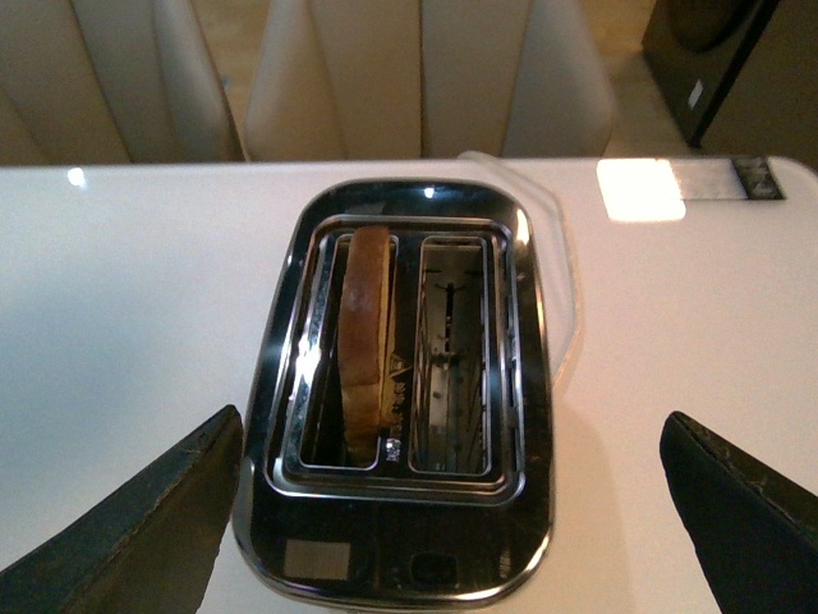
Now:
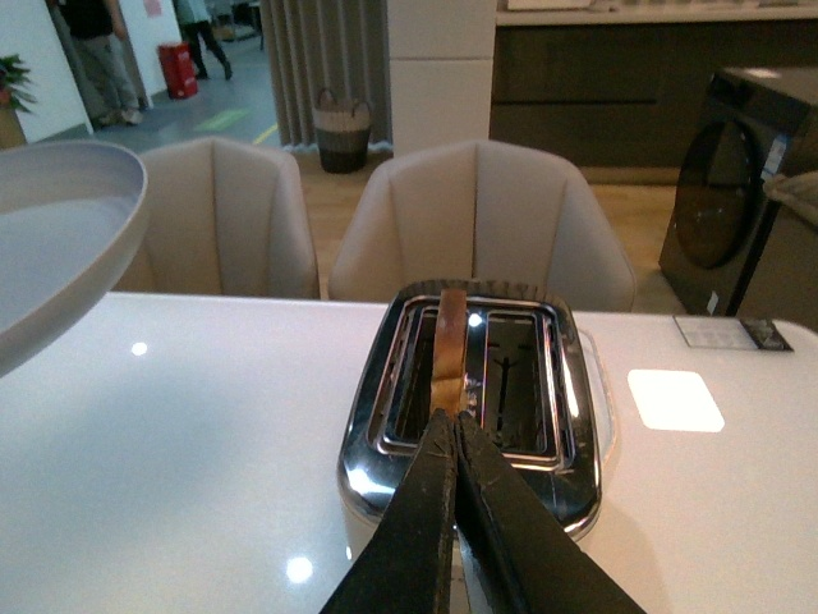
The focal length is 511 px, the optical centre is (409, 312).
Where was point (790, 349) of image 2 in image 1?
[783, 198]
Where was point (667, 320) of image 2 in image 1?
[649, 164]
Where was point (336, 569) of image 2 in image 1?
hidden
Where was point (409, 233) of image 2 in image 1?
[338, 59]
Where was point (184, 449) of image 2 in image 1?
[96, 382]
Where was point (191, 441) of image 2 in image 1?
[102, 372]
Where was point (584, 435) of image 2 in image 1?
[537, 444]
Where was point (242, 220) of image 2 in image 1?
[121, 50]
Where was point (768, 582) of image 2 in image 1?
hidden
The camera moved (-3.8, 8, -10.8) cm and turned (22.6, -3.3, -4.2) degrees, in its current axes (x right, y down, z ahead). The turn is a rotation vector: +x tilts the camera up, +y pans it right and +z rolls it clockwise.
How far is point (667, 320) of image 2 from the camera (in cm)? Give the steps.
Match in image 1: (649, 164)
Lens distortion: small
Without the rotation = (649, 164) rotated by (-22.6, 3.3, 4.2) degrees = (682, 387)
Shift in y = 387 - 320 = 67 px
Pixels from centre = 387 - 312 = 75 px
Depth = (focal length * move down - pixels from centre * move ahead) / shift = (511 * 8 - 75 * (-10.8)) / 67 = (4088 - (-810)) / 67 = 4898 / 67 = 73.1 cm
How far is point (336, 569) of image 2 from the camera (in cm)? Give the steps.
Match in image 1: hidden, so can't triangulate
Depth by eye: about 43.0 cm
